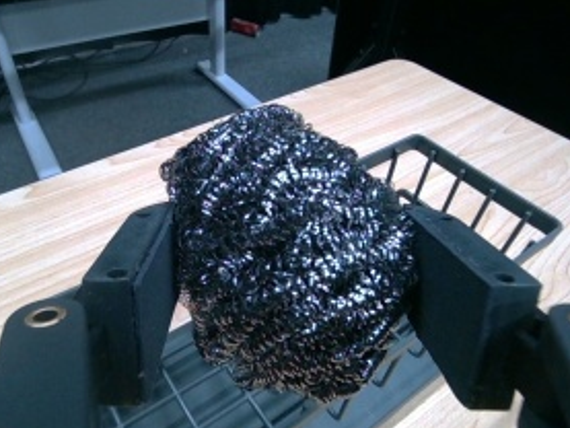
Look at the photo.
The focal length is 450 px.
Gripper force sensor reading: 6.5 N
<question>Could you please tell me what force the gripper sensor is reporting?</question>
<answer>The gripper force sensor is reporting 6.5 N.</answer>
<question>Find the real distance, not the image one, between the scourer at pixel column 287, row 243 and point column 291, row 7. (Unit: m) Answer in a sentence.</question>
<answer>The distance from the scourer at pixel column 287, row 243 to point column 291, row 7 is 2.451 meters.</answer>
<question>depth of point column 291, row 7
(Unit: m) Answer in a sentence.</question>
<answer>Along the camera's viewing axis, point column 291, row 7 is 2.281 meters out.</answer>
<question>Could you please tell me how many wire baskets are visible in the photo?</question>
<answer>There is one wire basket in the photo.</answer>
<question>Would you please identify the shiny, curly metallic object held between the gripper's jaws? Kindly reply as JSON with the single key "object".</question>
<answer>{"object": "metal scourer"}</answer>
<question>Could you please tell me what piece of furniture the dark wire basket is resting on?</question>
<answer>The dark wire basket is resting on a table with a light wood-grain top.</answer>
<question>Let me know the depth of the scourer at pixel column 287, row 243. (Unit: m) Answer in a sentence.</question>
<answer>The estimated depth of the scourer at pixel column 287, row 243 from the camera is 0.072 meters.</answer>
